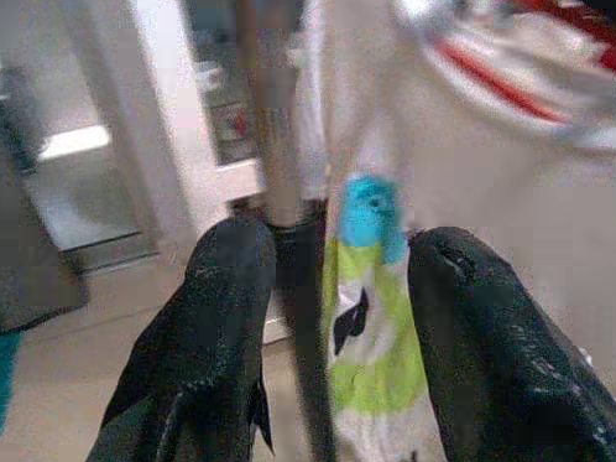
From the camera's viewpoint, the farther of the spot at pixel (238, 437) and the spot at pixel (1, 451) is the spot at pixel (1, 451).
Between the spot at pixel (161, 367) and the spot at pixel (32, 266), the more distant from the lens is the spot at pixel (32, 266).
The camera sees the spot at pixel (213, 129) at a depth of 70.7 cm.
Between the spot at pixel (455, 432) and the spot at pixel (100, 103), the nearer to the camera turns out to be the spot at pixel (455, 432).
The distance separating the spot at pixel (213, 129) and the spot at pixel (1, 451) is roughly 71.1 cm.
